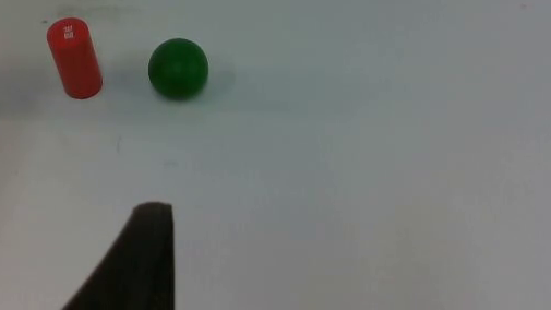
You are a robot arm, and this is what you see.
| breadth of the ball | 0.043 m. |
